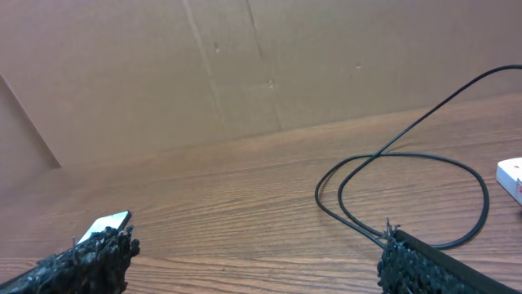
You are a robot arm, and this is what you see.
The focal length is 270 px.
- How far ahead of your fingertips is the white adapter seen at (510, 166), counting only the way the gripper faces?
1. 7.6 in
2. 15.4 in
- 1
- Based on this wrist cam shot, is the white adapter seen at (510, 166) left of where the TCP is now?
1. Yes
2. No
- 2
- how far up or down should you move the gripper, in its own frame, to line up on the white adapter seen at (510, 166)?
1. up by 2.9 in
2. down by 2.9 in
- 2
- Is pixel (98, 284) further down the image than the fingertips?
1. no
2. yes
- 2
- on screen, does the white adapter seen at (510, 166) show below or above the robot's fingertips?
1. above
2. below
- 1
